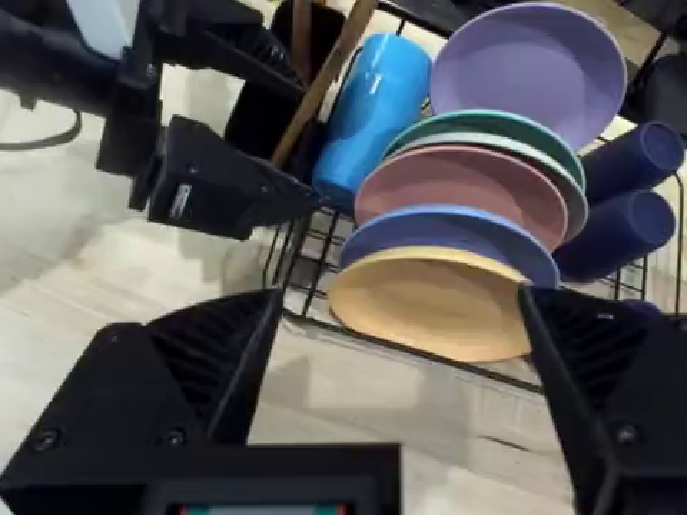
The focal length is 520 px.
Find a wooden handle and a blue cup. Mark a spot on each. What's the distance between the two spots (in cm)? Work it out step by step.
Wooden handle: pixel (286, 145), depth ≈ 38.4 cm
Blue cup: pixel (378, 108), depth ≈ 44.9 cm
Gap across the image ≈ 7.9 cm
Depth gap = 44.9 − 38.4 = 6.5 cm
Straight-line distance = √(gap across the image² + depth gap²) = √(7.9² + 6.5²) = 10.2 cm
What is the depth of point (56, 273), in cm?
42.2
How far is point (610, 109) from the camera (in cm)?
48.3
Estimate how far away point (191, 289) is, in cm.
44.8
